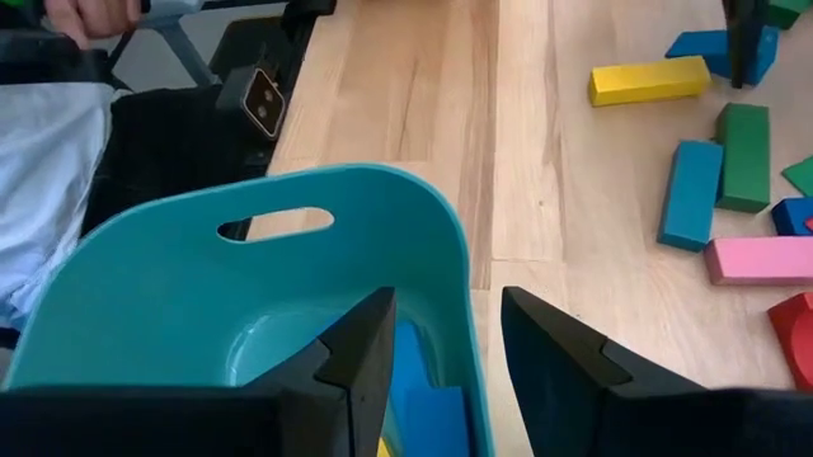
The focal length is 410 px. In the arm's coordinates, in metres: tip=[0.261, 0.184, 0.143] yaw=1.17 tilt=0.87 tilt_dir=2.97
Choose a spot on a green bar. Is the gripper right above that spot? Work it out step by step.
Green bar: pixel (743, 122)
Spot straight below the gripper: (480, 354)
Gap right in the image: about 0.174 m
Gap up in the image: about 0.152 m
Image right, in the arm's axes = (cos(yaw), sin(yaw)) = (cos(1.17), sin(1.17)) = (0.390, 0.921)
Image up, in the arm's axes = (-sin(yaw), cos(yaw)) = (-0.921, 0.390)
Move = gap right * image right + gap up * image up = 0.174 * (0.390, 0.921) + 0.152 * (-0.921, 0.390) = (-0.072, 0.220) m
Goal = tip + move = (0.261, 0.184) + (-0.072, 0.220) = (0.189, 0.404) m
Distance to move = sqrt((-0.072)^2 + 0.220^2) = 0.231 m
Lined up (within 0.02 m)? 0.231 >= 0.02, so no
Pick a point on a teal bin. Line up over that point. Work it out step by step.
Teal bin: pixel (175, 306)
Spot straight below the gripper: (480, 354)
Gap right in the image: about -0.165 m
Gap up in the image: about 0.033 m
Image right, in the arm's axes = (cos(yaw), sin(yaw)) = (cos(1.17), sin(1.17)) = (0.390, 0.921)
Image up, in the arm's axes = (-sin(yaw), cos(yaw)) = (-0.921, 0.390)
Move = gap right * image right + gap up * image up = -0.165 * (0.390, 0.921) + 0.033 * (-0.921, 0.390) = (-0.095, -0.139) m
Goal = tip + move = (0.261, 0.184) + (-0.095, -0.139) = (0.166, 0.045) m
Distance to move = sqrt((-0.095)^2 + (-0.139)^2) = 0.168 m
Lined up before the move (within 0.02 m)? 0.168 >= 0.02, so no
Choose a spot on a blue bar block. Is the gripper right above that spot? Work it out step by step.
Blue bar block: pixel (684, 232)
Spot straight below the gripper: (480, 354)
Gap right in the image: about 0.118 m
Gap up in the image: about 0.078 m
Image right, in the arm's axes = (cos(yaw), sin(yaw)) = (cos(1.17), sin(1.17)) = (0.390, 0.921)
Image up, in the arm's axes = (-sin(yaw), cos(yaw)) = (-0.921, 0.390)
Move = gap right * image right + gap up * image up = 0.118 * (0.390, 0.921) + 0.078 * (-0.921, 0.390) = (-0.026, 0.139) m
Goal = tip + move = (0.261, 0.184) + (-0.026, 0.139) = (0.235, 0.323) m
Distance to move = sqrt((-0.026)^2 + 0.139^2) = 0.141 m
Lined up (within 0.02 m)? 0.141 >= 0.02, so no
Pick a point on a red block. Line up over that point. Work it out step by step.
Red block: pixel (792, 312)
Spot straight below the gripper: (480, 354)
Gap right in the image: about 0.154 m
Gap up in the image: about 0.027 m
Image right, in the arm's axes = (cos(yaw), sin(yaw)) = (cos(1.17), sin(1.17)) = (0.390, 0.921)
Image up, in the arm's axes = (-sin(yaw), cos(yaw)) = (-0.921, 0.390)
Move = gap right * image right + gap up * image up = 0.154 * (0.390, 0.921) + 0.027 * (-0.921, 0.390) = (0.035, 0.152) m
Goal = tip + move = (0.261, 0.184) + (0.035, 0.152) = (0.296, 0.336) m
Distance to move = sqrt(0.035^2 + 0.152^2) = 0.156 m
Lined up before the move (within 0.02 m)? 0.156 >= 0.02, so no
